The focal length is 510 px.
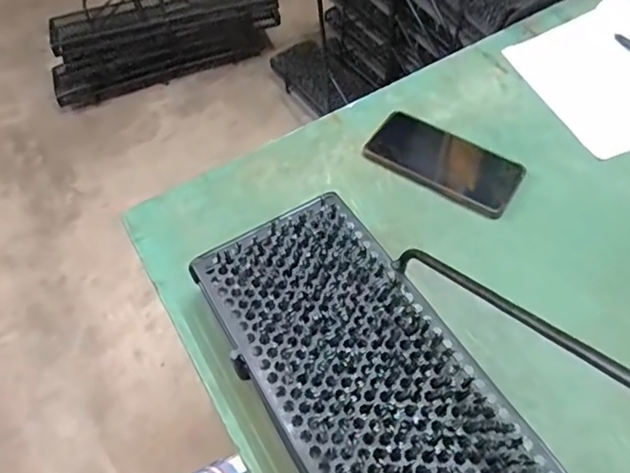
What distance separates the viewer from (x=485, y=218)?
52.3cm

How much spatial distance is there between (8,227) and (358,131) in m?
1.144

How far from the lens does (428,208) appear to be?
20.89 inches

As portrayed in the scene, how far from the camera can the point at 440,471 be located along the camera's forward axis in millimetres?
330

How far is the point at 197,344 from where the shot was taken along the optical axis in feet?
1.509

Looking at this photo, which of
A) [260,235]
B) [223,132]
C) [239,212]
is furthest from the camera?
[223,132]

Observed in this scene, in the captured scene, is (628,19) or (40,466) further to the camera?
(40,466)

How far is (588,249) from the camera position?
0.510m

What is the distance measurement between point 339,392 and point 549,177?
0.342 metres

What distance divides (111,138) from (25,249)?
1.337 feet

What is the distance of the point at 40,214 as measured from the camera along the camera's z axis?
132.4 cm

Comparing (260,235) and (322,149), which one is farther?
(322,149)

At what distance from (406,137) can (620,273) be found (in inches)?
10.10

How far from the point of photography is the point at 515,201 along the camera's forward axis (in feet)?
1.729

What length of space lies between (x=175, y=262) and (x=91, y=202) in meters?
0.937

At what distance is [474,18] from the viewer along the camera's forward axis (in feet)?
3.313

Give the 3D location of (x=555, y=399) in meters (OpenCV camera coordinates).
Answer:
(0.200, 0.136, 0.422)

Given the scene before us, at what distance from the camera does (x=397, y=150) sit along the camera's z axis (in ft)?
1.857

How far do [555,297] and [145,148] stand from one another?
1172 millimetres

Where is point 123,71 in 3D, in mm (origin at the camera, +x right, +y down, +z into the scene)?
(-565, -486, 1493)

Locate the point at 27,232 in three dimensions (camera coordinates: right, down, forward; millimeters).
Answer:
(-741, -10, 1307)

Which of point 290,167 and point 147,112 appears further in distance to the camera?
point 147,112

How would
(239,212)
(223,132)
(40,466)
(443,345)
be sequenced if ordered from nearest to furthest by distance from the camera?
(443,345) < (239,212) < (40,466) < (223,132)
